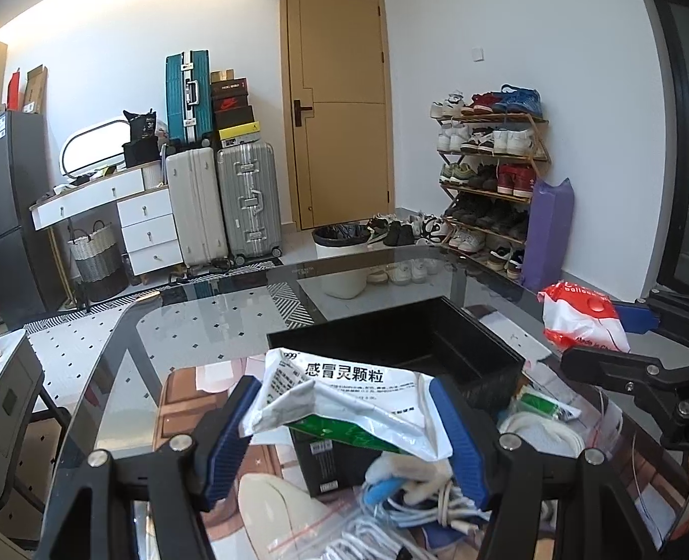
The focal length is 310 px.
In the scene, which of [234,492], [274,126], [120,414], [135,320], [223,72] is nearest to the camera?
[234,492]

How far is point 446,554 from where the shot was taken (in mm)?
132

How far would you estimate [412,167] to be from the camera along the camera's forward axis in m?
2.458

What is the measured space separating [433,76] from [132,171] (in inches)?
83.55

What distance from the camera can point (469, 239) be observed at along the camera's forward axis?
184.2 cm

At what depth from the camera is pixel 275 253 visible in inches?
77.25

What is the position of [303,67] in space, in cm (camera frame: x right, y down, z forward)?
(-32.2, -166.0, 199.3)

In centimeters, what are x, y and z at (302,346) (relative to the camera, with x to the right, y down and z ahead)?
(-3.7, 5.8, 26.6)

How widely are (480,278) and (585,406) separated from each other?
344mm

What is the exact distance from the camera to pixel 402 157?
2.524 m

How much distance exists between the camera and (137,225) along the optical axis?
153.8 cm

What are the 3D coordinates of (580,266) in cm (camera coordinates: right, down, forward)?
(124.1, -9.2, 128.3)

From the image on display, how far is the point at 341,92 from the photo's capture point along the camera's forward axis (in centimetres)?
220.1

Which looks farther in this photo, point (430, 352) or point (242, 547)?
point (430, 352)

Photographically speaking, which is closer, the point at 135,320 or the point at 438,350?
the point at 438,350

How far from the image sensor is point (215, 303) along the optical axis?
48.4cm

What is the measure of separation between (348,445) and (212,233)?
182.6cm

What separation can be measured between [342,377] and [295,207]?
2429mm

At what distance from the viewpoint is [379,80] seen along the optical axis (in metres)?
2.278

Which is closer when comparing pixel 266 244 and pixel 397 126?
pixel 266 244

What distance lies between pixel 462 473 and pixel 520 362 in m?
0.164

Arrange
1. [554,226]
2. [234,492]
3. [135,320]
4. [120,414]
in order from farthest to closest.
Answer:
[554,226], [135,320], [120,414], [234,492]

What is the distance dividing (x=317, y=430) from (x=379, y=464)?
0.272 ft
